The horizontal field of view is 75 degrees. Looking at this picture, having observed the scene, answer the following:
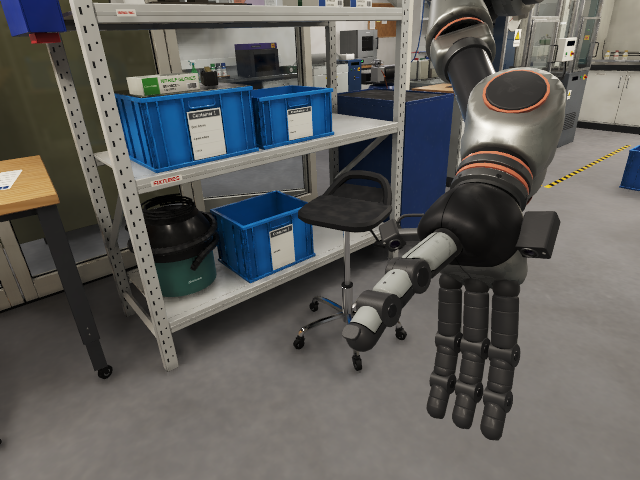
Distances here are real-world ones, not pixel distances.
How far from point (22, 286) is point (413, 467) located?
225.7cm

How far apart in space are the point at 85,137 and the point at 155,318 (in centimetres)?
87.0

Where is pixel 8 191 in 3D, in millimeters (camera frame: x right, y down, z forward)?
(-1109, -173, 1494)

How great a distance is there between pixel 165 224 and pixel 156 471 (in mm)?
954

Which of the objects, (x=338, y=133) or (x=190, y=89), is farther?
(x=338, y=133)

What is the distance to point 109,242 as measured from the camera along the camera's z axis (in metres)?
2.020

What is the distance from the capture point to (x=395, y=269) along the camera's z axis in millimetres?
263

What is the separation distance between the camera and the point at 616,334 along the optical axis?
1969 millimetres

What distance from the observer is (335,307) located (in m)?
2.054

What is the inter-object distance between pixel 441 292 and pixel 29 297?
271.5 cm

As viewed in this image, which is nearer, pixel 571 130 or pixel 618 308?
pixel 618 308

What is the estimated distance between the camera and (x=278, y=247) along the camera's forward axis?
2099mm

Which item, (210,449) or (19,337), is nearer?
(210,449)

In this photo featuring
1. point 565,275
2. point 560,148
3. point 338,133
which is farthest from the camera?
point 560,148

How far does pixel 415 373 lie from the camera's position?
1.793 m

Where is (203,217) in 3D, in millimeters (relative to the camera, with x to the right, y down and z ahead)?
(-551, -106, 1983)

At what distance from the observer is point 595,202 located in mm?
3469

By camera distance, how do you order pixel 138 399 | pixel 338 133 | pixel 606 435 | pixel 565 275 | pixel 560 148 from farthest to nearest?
pixel 560 148, pixel 565 275, pixel 338 133, pixel 138 399, pixel 606 435

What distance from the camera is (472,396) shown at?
323 mm

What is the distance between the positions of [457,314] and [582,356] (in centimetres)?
188.2

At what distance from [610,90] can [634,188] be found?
2.723 m

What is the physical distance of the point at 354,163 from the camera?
2.735 meters

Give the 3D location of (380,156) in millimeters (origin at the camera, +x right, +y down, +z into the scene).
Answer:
(378, -522, 2622)
